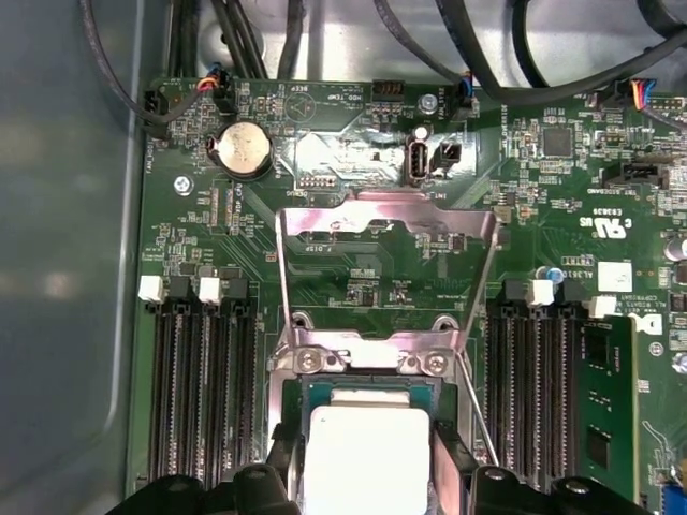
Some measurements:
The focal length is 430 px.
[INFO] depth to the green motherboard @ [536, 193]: 16.7 cm
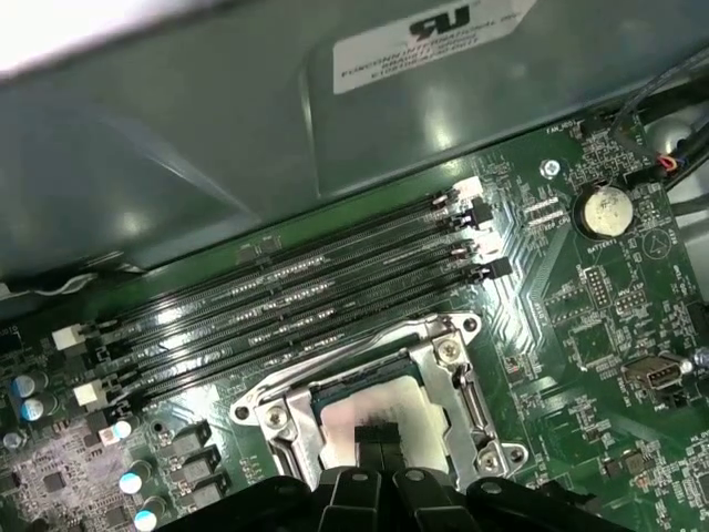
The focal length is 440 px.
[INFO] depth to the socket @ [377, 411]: 16.4 cm
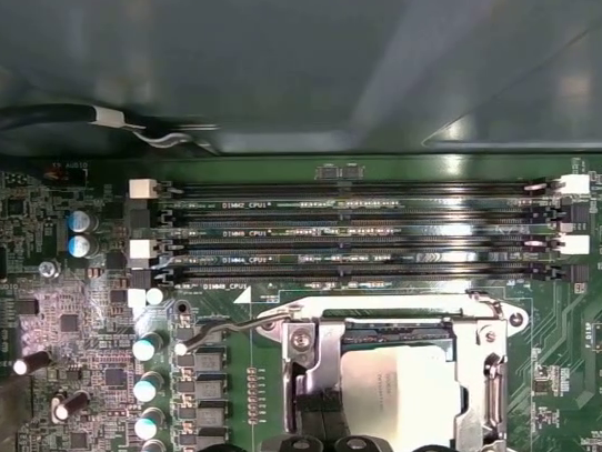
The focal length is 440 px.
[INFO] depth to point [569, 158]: 16.9 cm
